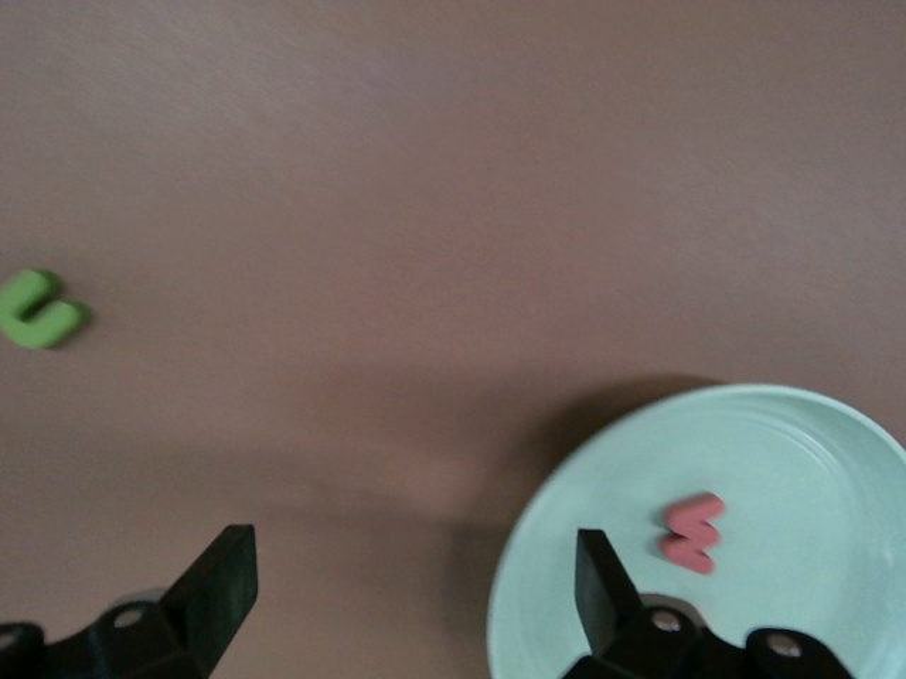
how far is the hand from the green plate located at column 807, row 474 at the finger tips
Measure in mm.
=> 180
